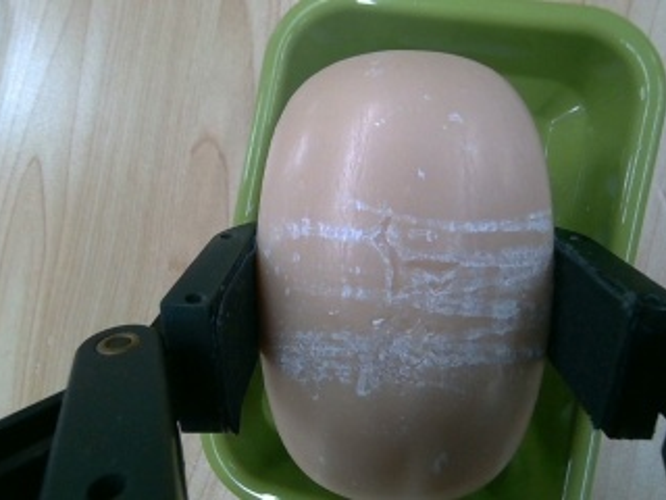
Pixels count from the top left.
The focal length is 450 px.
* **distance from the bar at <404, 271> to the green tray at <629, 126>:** 7 centimeters
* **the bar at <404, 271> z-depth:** 7 centimeters
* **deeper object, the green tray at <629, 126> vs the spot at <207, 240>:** the spot at <207, 240>
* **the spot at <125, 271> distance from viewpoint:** 16 centimeters
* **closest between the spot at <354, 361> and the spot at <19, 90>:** the spot at <354, 361>
